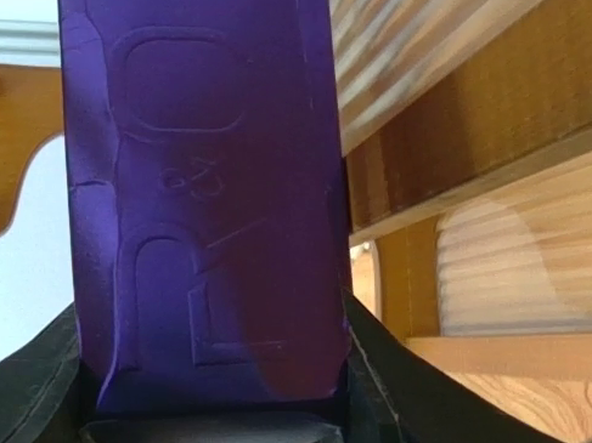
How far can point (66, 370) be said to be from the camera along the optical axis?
96 mm

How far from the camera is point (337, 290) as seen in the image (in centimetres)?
10.7

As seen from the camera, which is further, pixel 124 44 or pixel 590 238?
pixel 590 238

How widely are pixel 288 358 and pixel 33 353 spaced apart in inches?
1.34

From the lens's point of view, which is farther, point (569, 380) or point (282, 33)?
point (569, 380)

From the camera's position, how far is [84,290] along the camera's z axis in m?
0.102

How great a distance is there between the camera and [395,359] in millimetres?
103

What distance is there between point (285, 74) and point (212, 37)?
0.012 meters

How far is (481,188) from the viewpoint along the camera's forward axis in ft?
0.457

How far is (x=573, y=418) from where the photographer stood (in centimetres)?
37.7

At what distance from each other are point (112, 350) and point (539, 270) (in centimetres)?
33.5

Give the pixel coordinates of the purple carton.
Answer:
[198,83]

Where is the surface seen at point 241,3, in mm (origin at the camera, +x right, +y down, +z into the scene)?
(-8, -31, 111)

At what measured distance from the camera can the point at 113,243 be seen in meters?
0.103

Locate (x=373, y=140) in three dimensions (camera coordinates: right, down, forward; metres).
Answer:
(0.016, -0.018, 0.172)

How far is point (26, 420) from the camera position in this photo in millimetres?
79

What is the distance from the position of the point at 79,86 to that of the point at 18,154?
384mm

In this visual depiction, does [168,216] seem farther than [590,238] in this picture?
No
